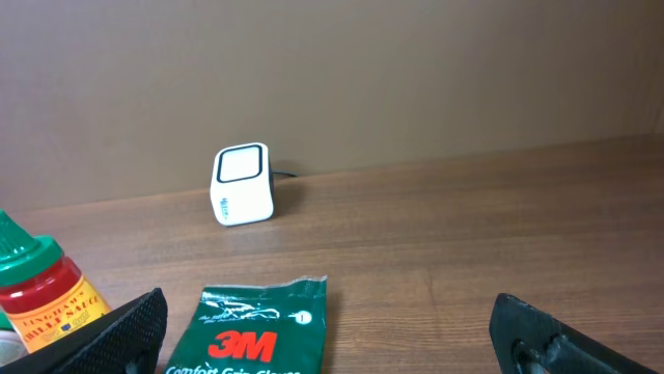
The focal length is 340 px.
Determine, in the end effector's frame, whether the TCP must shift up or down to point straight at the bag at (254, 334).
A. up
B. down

B

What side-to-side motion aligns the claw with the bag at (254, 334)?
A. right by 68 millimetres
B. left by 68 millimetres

B

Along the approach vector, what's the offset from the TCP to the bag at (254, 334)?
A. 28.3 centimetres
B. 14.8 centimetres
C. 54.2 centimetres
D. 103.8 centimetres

B

